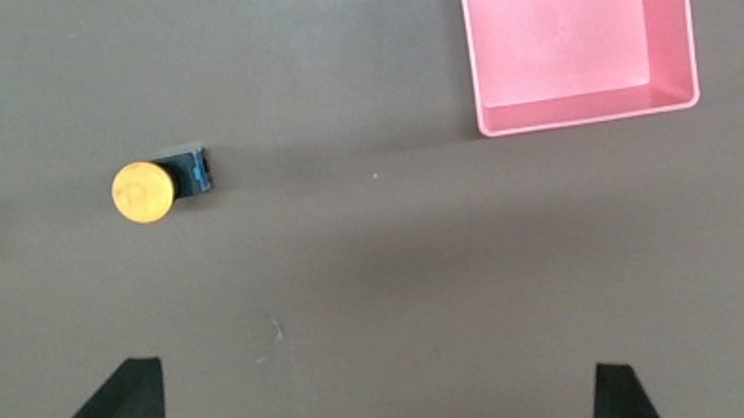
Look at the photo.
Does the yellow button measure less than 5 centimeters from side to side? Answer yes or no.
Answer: yes
